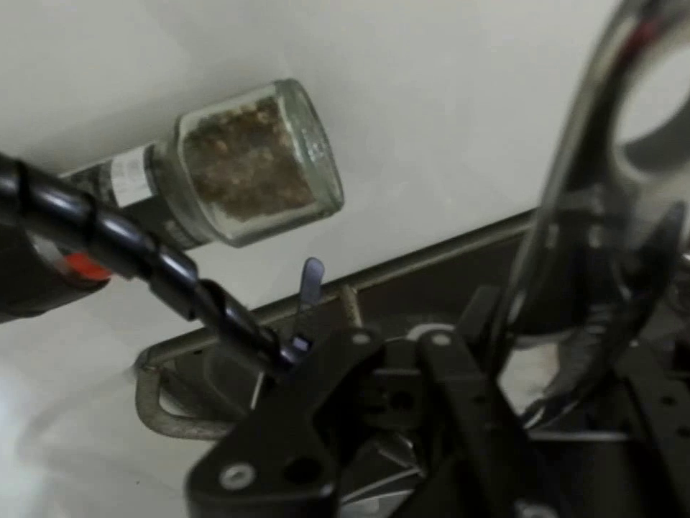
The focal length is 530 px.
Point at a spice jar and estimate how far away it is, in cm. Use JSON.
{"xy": [234, 182], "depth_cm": 15.0}
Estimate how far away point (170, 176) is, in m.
0.15
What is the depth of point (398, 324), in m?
0.26
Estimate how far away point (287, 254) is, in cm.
21.6
